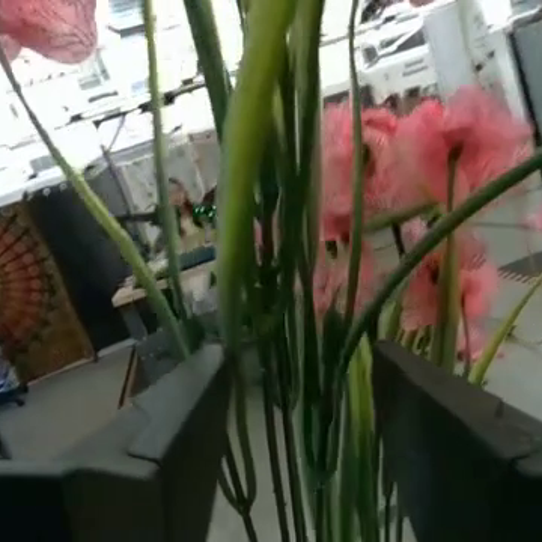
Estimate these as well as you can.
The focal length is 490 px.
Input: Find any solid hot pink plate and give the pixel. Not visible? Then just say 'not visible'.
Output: not visible
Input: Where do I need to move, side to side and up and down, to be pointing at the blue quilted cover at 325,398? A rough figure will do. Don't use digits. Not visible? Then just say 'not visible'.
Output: not visible
